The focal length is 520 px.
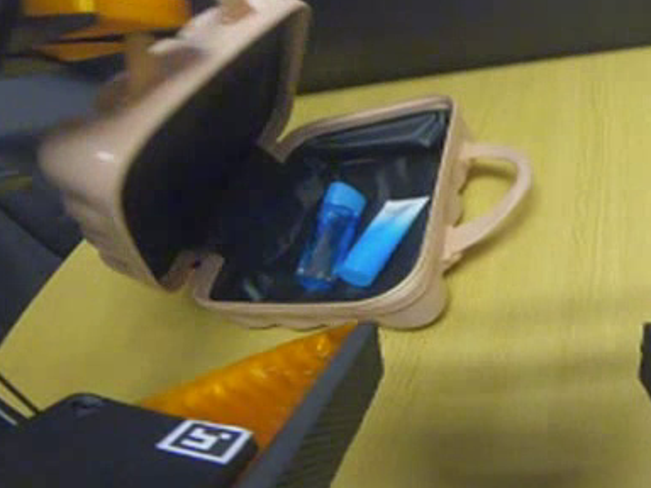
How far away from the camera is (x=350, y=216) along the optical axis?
1.711 ft

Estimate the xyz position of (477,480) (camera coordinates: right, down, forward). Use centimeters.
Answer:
(8.1, 18.1, 29.1)

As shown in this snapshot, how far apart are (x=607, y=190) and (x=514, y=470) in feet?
0.926

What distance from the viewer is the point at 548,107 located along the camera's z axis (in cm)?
51.3

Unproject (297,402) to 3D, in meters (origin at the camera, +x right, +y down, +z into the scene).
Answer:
(-0.009, 0.042, 0.113)

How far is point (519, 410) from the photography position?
12.22 inches

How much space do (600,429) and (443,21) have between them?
544mm

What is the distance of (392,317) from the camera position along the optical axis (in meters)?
0.384

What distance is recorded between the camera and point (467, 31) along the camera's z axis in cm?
57.3

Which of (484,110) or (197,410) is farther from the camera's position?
(484,110)

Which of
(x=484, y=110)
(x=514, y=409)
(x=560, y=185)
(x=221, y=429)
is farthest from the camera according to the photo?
(x=484, y=110)

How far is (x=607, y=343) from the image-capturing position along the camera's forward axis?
306 mm

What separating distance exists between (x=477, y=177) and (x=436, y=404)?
0.268 metres

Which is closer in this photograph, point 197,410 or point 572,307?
point 197,410

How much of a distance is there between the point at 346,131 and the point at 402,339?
0.307 meters

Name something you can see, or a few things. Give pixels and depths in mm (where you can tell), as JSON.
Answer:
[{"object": "suitcase", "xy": [360, 260], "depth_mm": 462}, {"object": "looped carry handle", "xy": [495, 188]}, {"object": "lid", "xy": [182, 133]}]

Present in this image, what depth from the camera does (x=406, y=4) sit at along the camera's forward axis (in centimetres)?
56.2

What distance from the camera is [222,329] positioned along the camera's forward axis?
0.526 m
